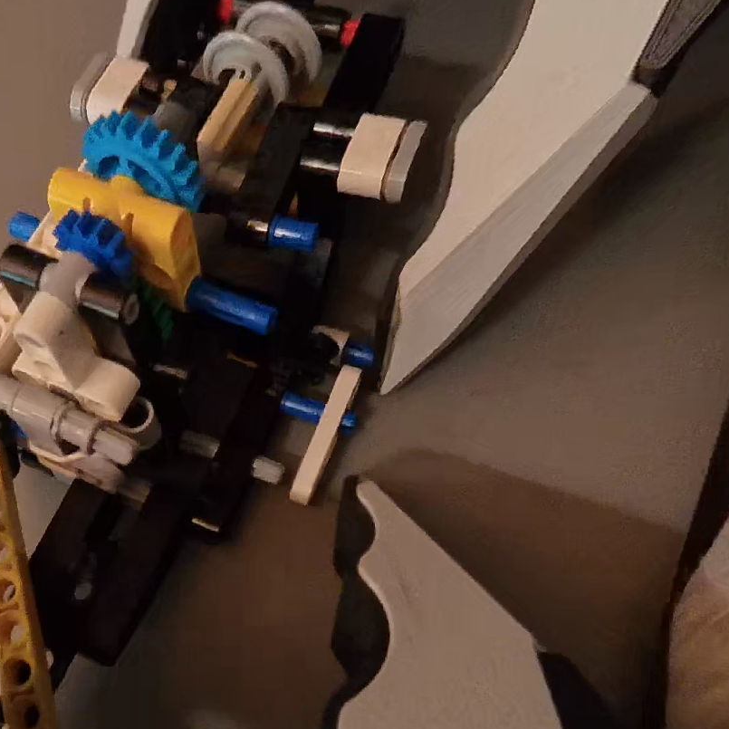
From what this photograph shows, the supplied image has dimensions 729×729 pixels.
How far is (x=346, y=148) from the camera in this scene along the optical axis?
152 mm

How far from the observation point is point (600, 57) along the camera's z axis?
0.137 meters

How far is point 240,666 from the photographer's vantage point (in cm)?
14.0

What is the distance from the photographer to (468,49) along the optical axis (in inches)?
8.45

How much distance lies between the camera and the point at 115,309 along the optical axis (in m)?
0.114

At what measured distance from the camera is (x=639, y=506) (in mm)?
162

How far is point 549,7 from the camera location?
139 mm

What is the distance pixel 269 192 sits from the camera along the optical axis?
147 mm
